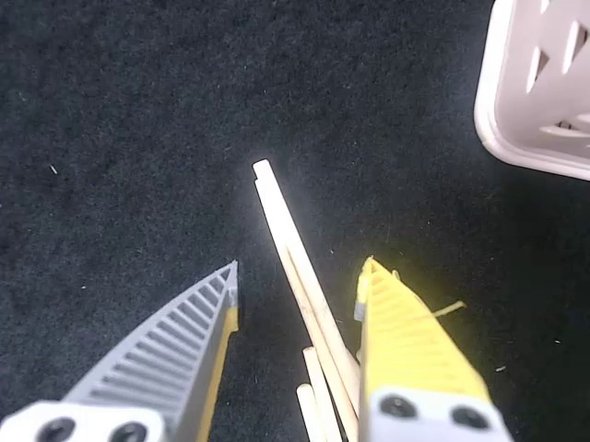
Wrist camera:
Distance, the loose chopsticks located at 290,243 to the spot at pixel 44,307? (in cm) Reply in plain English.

A string stretched from the loose chopsticks located at 290,243 to the spot at pixel 44,307 would measure 9.3 centimetres.

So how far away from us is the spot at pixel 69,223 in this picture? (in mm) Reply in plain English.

From where the picture was taken, the spot at pixel 69,223 is about 156 millimetres away.

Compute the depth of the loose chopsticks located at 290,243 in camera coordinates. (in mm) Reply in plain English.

From the lens, the loose chopsticks located at 290,243 is about 156 millimetres away.

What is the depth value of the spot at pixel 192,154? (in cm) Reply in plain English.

In this image, the depth of the spot at pixel 192,154 is roughly 15.8 centimetres.

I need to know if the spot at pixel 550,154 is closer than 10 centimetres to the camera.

No.

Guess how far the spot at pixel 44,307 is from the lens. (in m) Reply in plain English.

Along the camera's viewing axis, the spot at pixel 44,307 is 0.154 metres out.

